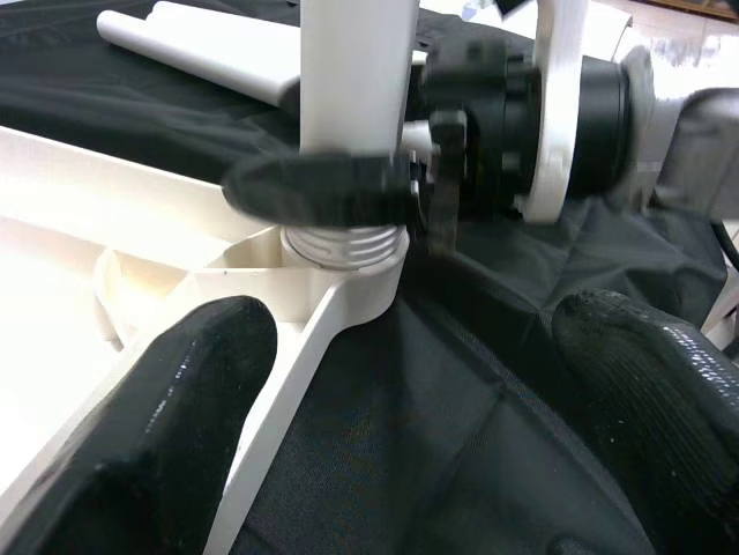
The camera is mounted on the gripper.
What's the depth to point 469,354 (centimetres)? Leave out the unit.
21.9
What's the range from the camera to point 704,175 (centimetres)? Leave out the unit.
14.6
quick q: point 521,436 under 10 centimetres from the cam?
no
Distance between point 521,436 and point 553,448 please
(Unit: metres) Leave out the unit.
0.013
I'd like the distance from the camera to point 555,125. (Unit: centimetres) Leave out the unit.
13.8
